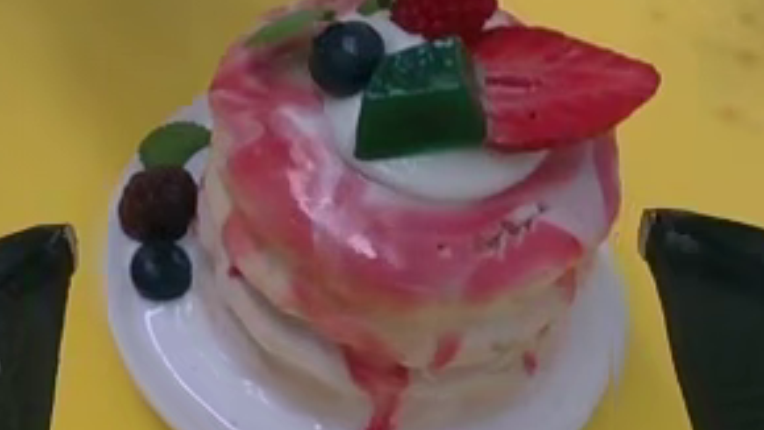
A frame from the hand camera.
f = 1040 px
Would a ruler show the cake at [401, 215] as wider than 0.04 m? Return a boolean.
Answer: true
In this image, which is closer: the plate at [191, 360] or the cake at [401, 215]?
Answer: the cake
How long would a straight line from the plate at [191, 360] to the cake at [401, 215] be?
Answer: 0.068 m
